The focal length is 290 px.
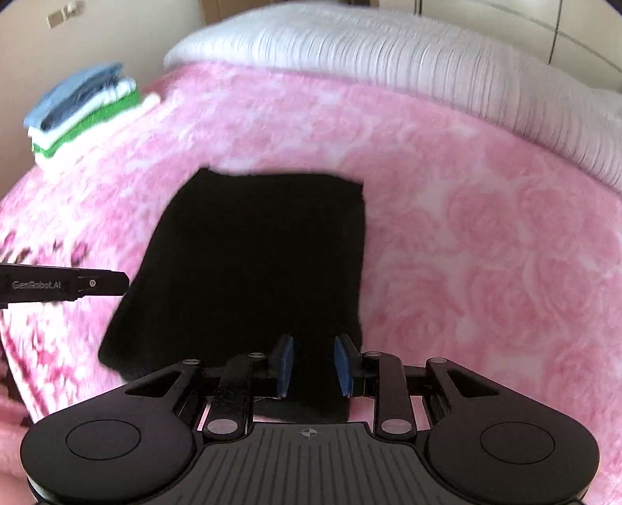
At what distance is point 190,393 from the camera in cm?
7.2

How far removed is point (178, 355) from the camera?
0.628 feet

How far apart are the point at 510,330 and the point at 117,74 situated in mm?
831

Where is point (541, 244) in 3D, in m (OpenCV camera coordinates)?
(0.297, -0.015, 0.298)

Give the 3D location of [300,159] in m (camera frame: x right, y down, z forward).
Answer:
(-0.015, -0.134, 0.411)

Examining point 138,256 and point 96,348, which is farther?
point 138,256

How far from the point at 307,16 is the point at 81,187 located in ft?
2.337

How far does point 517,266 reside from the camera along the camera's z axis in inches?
11.15

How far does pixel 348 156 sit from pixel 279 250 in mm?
224

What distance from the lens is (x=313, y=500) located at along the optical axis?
0.036 m

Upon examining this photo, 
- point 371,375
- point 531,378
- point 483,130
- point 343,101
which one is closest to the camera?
point 371,375

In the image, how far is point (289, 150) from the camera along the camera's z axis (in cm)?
42.7

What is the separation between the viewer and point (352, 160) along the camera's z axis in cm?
40.1

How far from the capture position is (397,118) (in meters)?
0.466

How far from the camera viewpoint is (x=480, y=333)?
240 mm

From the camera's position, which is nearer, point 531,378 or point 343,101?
point 531,378

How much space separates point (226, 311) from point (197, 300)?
0.088ft

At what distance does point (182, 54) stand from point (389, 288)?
97.2 cm

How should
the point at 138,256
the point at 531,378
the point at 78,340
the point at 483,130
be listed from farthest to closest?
1. the point at 483,130
2. the point at 138,256
3. the point at 78,340
4. the point at 531,378

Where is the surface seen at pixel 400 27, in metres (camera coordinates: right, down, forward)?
(0.234, -0.597, 0.587)

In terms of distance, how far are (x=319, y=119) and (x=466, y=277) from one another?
358 millimetres

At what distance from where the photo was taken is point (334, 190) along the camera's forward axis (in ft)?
0.967
